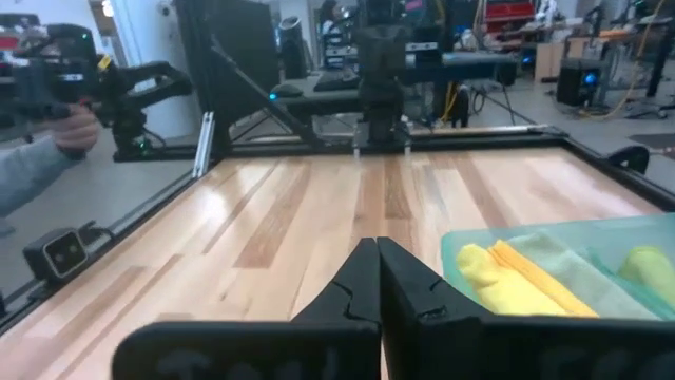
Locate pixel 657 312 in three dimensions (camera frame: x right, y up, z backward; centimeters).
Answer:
(20.2, -7.6, -21.5)

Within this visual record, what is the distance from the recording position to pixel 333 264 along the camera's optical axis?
1.258 feet

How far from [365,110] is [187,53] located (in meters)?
0.377

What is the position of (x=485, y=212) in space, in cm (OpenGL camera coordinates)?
(19.9, -2.8, -45.9)

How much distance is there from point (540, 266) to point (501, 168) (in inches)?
14.06

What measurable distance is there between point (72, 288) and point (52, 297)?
0.018 m

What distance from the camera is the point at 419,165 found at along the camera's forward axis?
636 millimetres

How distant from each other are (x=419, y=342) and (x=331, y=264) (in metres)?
0.326

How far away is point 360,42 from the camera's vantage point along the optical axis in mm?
519

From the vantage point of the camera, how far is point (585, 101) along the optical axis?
3523mm

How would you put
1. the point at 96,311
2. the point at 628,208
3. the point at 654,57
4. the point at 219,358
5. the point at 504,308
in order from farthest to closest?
the point at 654,57 → the point at 628,208 → the point at 96,311 → the point at 504,308 → the point at 219,358

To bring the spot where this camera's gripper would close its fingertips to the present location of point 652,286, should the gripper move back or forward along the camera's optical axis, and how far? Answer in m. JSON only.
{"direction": "forward", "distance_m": 0.127}

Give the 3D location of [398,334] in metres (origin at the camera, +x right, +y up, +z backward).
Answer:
(0.013, -0.031, -0.076)

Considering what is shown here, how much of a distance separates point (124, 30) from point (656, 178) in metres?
4.131

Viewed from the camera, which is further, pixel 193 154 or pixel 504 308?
pixel 193 154

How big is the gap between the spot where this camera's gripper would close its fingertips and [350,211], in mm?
384

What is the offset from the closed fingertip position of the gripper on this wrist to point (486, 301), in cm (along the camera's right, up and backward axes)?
(9.3, -5.8, -12.8)

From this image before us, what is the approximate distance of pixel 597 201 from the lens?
0.465 m

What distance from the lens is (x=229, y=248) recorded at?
431 mm

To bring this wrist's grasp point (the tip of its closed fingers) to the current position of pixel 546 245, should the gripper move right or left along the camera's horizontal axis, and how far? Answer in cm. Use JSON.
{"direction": "right", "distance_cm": 16.9}

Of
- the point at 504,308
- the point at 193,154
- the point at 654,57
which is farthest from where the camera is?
the point at 654,57

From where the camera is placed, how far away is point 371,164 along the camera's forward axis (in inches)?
26.09

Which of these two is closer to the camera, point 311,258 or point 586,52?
point 311,258

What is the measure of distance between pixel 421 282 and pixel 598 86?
14.349 ft

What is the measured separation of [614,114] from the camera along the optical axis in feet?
10.674

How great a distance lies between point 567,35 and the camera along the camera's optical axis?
3.707 meters
